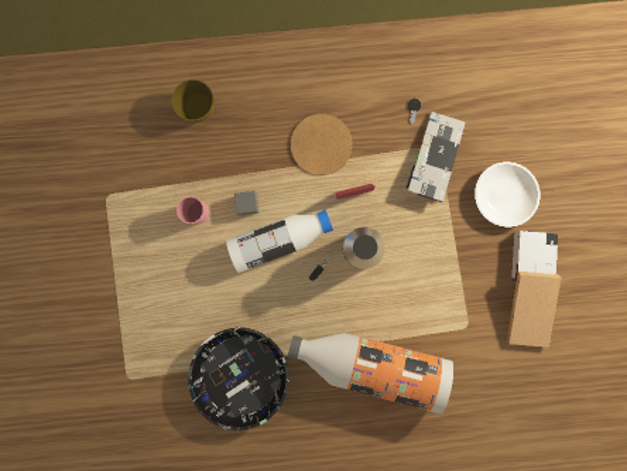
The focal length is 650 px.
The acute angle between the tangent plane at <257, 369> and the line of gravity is 90 deg.
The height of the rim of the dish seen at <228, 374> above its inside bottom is 2.5 cm.
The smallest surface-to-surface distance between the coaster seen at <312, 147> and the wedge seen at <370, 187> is 2.7 cm.
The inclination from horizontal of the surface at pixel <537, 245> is 0 deg.
